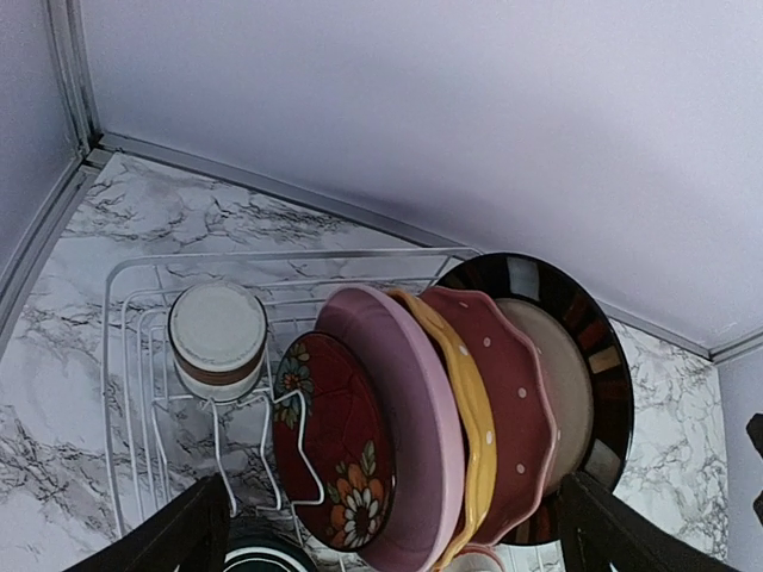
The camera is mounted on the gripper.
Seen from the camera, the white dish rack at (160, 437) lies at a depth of 29.1 cm.
